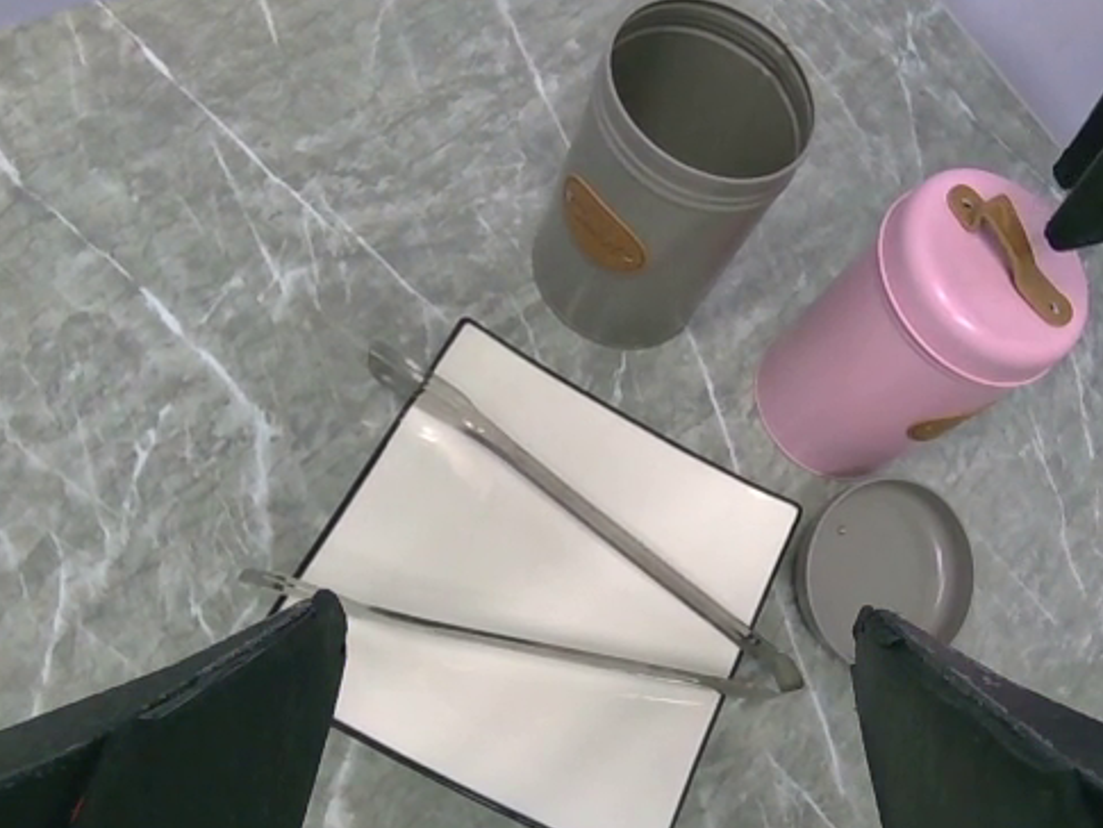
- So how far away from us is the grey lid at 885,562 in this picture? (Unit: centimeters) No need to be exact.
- 53cm or so.
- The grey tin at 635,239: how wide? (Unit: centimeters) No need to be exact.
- Something like 9cm.
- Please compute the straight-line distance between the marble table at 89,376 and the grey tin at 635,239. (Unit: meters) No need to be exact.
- roughly 0.27m
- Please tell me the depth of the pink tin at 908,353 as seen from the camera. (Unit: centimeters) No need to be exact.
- Close to 42cm.
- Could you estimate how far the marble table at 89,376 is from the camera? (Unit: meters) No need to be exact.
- Somewhere near 0.43m.
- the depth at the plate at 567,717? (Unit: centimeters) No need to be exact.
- Approximately 44cm.
